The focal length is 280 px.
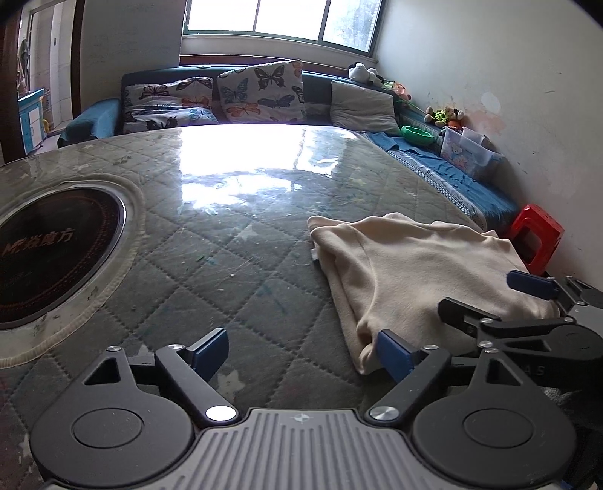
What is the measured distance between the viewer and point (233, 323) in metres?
0.187

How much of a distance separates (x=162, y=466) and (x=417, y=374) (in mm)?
76

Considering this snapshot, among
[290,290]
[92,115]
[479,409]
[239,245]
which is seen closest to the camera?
[479,409]

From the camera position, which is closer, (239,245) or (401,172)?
(239,245)

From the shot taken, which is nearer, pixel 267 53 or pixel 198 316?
pixel 198 316

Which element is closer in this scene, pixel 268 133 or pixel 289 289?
pixel 289 289

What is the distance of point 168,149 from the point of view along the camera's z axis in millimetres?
392

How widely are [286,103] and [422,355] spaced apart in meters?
2.018

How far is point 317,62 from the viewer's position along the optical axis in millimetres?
2294

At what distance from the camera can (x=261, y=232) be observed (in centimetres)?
26.6

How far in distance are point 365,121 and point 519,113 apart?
121.6 cm

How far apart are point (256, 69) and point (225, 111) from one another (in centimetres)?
37.2

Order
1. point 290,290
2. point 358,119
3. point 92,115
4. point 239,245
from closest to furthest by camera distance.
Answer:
point 290,290, point 239,245, point 92,115, point 358,119

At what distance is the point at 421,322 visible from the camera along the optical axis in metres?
0.183

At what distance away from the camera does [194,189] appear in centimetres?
31.0

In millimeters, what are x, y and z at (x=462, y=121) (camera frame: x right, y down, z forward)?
(1289, -1170, 1780)

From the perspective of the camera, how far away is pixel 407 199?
1.289ft

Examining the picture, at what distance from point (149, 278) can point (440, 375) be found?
20.9 cm

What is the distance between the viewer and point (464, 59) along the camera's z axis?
153.5 centimetres

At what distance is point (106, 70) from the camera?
3.963 ft

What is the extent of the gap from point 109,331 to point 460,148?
6.925 feet

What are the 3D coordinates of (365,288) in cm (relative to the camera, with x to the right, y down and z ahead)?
(4.5, 1.7, 20.0)

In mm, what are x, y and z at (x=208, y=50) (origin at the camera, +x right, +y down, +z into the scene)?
(-859, -1943, 1862)
